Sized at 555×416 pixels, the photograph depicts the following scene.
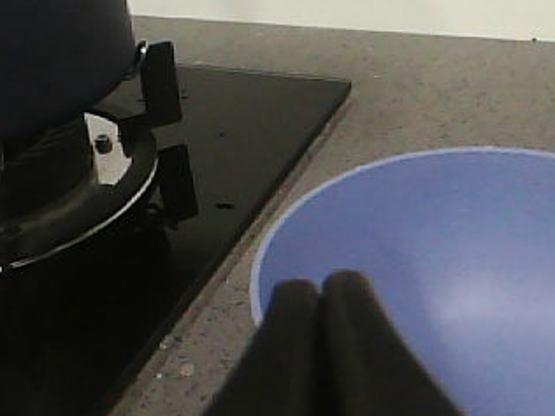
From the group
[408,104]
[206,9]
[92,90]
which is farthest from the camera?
[206,9]

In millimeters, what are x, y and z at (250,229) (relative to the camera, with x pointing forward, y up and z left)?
(432, -10, 13)

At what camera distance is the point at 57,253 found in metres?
0.414

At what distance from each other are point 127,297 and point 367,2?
13.49 inches

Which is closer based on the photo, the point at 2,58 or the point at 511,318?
the point at 511,318

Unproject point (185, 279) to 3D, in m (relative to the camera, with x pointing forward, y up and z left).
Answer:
(0.395, -0.032, 0.041)

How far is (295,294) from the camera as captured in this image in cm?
10.8

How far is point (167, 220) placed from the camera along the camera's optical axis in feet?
1.432

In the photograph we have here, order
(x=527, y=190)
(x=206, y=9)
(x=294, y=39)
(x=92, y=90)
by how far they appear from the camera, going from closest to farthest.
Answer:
(x=527, y=190), (x=92, y=90), (x=294, y=39), (x=206, y=9)

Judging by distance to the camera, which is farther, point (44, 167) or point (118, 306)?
point (44, 167)

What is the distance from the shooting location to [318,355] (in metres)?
0.094

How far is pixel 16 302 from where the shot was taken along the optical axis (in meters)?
0.392

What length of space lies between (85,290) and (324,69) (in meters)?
0.260

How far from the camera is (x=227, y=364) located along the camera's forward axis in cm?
35.4

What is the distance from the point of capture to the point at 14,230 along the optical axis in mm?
420

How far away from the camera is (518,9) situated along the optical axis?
597 millimetres

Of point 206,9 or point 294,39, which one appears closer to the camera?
point 294,39

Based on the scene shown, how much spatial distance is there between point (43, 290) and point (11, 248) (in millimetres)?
29

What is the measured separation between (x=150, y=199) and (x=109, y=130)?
60mm

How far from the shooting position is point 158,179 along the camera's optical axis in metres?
0.470

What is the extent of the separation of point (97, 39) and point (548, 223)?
0.219 meters

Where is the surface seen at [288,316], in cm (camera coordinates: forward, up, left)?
(10.2, -1.2, -0.1)

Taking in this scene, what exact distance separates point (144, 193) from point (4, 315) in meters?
0.101
